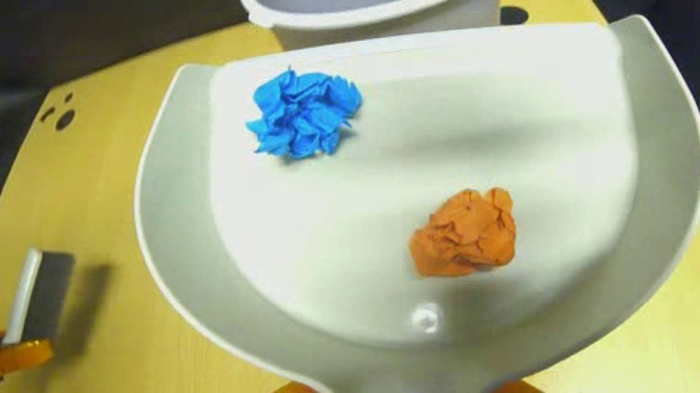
For a 2 cm opening, is the orange wad at pixel (x=463, y=232) narrow enough? Answer in JSON.
=> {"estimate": false}
Ranking the orange wad at pixel (x=463, y=232) and the blue paper wad at pixel (x=305, y=112) by distance from the camera, which comes out farther? Answer in JSON.
=> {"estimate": "blue paper wad"}
Tell me the distance between the orange wad at pixel (x=463, y=232) and the white dustpan at pixel (x=571, y=215). Give it in cm. Answer in JSON.
=> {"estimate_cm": 4.1}
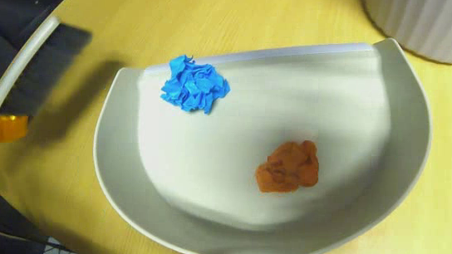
Tell me the distance between the blue wad at pixel (x=194, y=84) and the orange wad at pixel (x=288, y=166). Give it in cm. Answer in JSON.
=> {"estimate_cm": 9.0}
